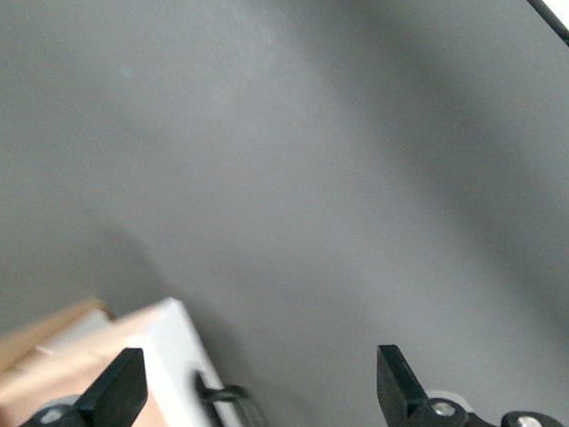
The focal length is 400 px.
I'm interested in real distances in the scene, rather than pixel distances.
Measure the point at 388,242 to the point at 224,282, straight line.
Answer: 19.1 cm
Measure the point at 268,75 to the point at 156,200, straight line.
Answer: 18.4 cm
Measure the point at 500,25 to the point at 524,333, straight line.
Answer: 33.8 cm
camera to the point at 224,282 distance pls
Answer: 45.5 cm
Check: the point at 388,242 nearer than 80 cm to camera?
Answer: Yep
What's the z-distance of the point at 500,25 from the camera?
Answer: 40.9 cm
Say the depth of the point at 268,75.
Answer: 42.5 cm
